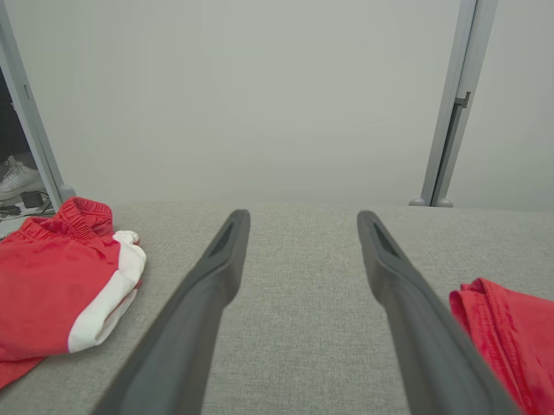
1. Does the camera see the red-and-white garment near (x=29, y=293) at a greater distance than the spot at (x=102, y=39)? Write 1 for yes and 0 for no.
0
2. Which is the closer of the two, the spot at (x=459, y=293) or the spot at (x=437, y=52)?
The spot at (x=459, y=293)
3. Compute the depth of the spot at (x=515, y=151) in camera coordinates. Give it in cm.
58.6 cm
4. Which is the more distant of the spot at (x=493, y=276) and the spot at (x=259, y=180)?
The spot at (x=259, y=180)
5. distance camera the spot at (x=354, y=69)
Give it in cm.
57.4 cm
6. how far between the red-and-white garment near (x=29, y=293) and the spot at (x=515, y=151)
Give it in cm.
85.6 cm
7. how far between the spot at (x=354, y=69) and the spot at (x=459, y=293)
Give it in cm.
52.7 cm
